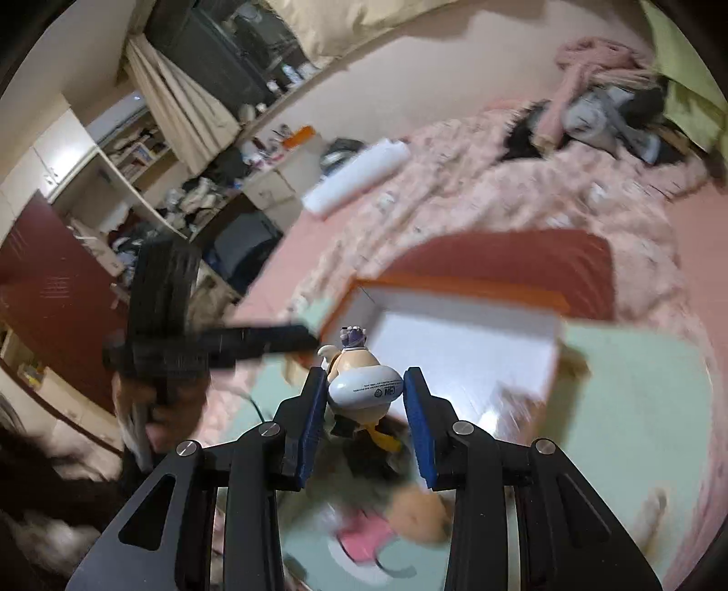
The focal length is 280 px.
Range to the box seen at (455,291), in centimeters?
Approx. 24.4 centimeters
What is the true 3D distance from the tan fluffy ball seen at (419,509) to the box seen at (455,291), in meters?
Approx. 0.185 meters
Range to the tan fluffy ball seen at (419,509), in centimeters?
Approx. 15.8 centimeters
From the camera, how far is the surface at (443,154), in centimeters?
Approx. 77.4 centimeters
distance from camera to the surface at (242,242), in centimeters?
Approx. 172.9 centimeters
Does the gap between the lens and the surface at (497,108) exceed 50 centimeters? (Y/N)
Y
